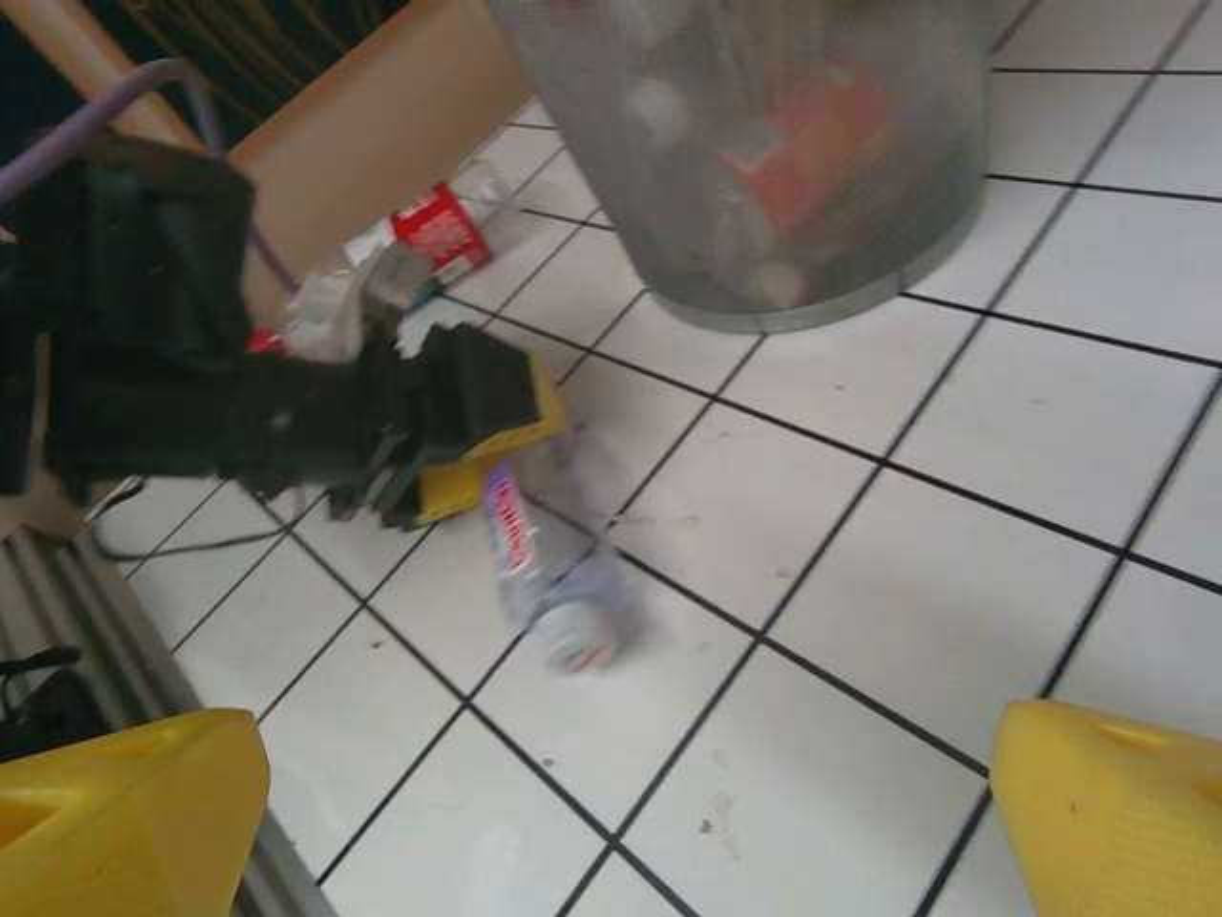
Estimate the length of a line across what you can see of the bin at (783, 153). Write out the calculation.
Physical size ~ 20.9 cm
Edge pixels: (579, 166), (984, 166)
Size in pixels = 984 - 579 = 405 px
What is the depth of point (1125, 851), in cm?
7.0
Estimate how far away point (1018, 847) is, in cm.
8.8
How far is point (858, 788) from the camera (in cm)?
26.9
